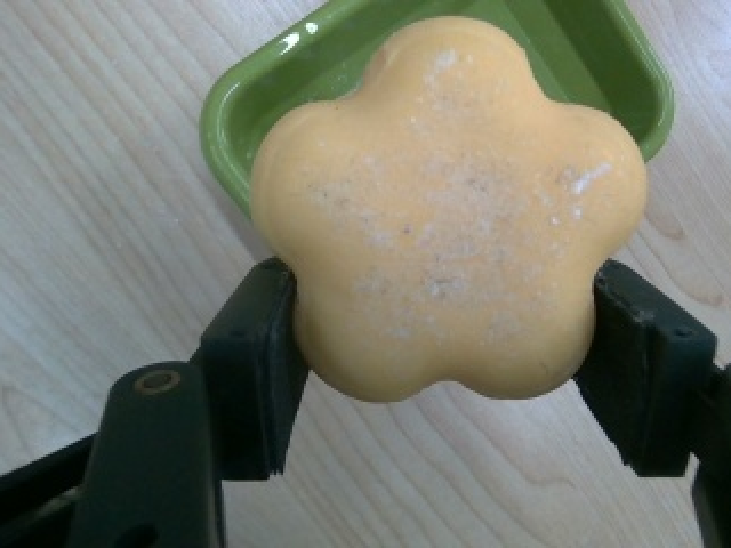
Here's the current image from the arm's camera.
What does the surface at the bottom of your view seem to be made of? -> It seems to be made of light wood or a wood-look laminate.
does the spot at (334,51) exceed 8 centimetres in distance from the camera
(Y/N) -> Y.
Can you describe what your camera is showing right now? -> My black gripper is holding a yellow-orange, flower-shaped object that looks like soap above a green dish on a wood-grain surface.
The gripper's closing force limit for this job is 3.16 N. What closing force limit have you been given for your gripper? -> My gripper's closing force limit is 3.16 N.
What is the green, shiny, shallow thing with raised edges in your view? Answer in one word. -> Dish
